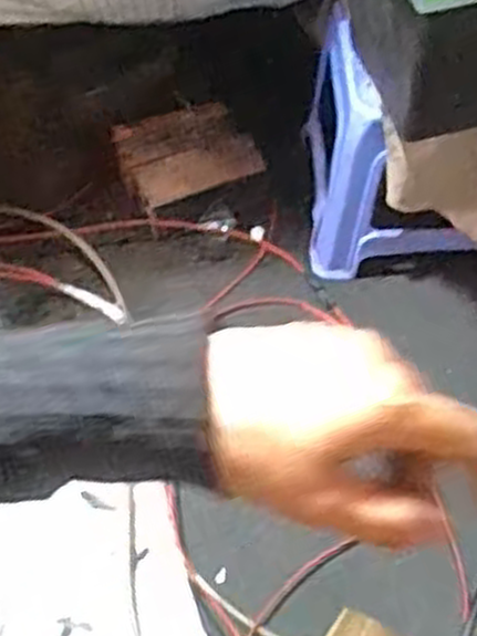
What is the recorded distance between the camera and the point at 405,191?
101.6 centimetres

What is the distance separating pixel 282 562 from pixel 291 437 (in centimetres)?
65.1

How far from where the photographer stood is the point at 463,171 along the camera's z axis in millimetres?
1000

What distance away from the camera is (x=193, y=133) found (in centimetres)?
120.2

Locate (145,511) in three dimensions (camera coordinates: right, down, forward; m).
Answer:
(-0.096, 0.200, 0.942)

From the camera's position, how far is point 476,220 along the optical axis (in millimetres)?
1066

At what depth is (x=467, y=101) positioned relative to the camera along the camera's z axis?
2.963 ft

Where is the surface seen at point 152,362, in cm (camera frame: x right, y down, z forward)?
(-2.8, 1.4, 29.7)

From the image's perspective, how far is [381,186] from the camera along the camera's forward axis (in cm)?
101.9

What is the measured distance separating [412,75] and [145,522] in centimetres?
53.3

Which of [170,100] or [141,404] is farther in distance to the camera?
[170,100]

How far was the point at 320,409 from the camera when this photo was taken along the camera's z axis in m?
0.302

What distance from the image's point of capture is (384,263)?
1.113 m

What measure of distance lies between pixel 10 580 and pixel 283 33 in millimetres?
811

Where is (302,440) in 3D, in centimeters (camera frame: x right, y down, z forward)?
(2.1, 4.0, 29.7)

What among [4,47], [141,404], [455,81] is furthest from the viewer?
[4,47]

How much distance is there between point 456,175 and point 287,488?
77.5cm

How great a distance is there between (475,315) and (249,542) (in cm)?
43.1

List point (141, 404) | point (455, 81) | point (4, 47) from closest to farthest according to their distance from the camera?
point (141, 404), point (455, 81), point (4, 47)

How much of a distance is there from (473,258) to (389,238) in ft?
0.406

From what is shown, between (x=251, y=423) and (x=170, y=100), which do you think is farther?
(x=170, y=100)

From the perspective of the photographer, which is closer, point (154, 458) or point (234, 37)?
point (154, 458)

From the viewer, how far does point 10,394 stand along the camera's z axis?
0.298 meters
